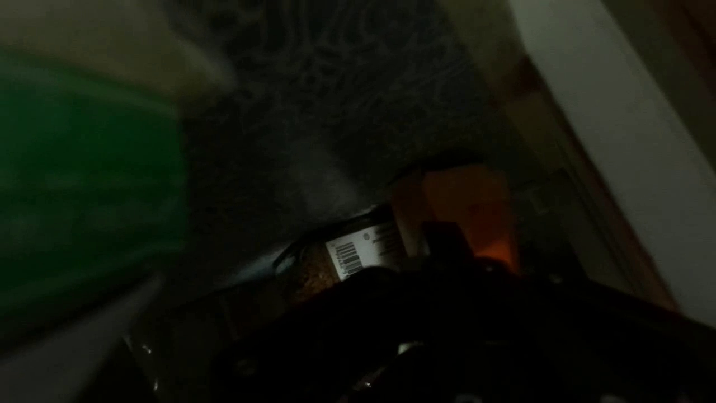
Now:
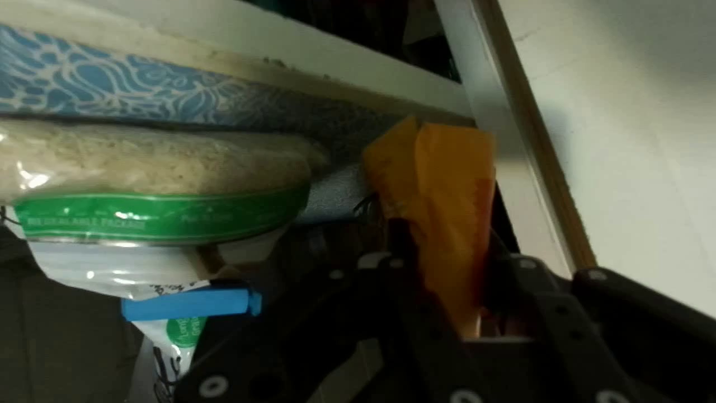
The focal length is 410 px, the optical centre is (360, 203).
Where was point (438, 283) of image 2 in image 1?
moved
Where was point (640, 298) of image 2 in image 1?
on the gripper
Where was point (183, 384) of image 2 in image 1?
on the gripper
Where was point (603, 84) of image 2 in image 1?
out of view
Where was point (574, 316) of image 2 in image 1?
on the gripper
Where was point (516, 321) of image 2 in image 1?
on the gripper
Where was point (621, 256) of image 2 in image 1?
out of view
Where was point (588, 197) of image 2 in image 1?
out of view
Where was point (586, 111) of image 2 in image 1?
out of view
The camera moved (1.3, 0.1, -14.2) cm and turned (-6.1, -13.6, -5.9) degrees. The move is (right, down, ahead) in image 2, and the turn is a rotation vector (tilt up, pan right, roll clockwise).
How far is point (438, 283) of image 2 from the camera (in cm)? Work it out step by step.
In image 1: it moved, so can't triangulate
Depth ≈ 14.2 cm
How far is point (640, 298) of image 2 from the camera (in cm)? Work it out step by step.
In image 1: it moves with the camera, so can't triangulate
Depth ≈ 11.0 cm
